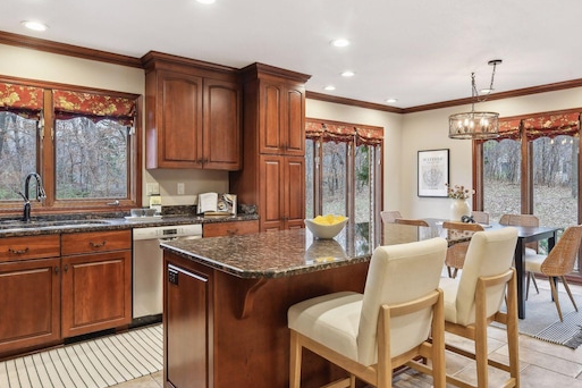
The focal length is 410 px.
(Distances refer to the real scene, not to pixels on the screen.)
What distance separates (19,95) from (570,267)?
5.03 meters

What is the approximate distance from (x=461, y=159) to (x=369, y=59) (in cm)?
269

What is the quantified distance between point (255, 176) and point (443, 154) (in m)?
3.24

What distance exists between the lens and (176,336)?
84.4 inches

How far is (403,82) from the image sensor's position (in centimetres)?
489

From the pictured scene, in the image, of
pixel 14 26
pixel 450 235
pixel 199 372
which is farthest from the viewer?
pixel 14 26

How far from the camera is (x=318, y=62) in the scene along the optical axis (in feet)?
13.6

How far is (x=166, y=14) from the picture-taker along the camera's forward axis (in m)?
2.99

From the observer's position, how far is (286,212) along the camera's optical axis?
4.57m

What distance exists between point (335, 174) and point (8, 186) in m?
3.87

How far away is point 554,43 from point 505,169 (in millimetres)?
2345

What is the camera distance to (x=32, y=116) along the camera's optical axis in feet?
11.7

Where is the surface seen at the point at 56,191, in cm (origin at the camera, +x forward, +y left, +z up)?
(371, 210, 3)

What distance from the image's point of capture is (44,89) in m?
3.59

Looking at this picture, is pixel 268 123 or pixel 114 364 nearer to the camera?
pixel 114 364

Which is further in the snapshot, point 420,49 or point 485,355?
point 420,49

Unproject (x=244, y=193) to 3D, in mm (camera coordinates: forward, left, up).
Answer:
(4486, 507, 8)

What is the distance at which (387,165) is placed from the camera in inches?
254

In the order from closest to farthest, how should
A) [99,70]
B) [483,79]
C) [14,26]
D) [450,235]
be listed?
1. [450,235]
2. [14,26]
3. [99,70]
4. [483,79]

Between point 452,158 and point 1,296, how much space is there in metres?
5.56

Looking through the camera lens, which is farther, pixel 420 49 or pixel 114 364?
pixel 420 49

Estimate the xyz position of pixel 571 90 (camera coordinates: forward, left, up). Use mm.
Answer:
(4818, -3373, 1250)

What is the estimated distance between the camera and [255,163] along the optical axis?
4323 millimetres
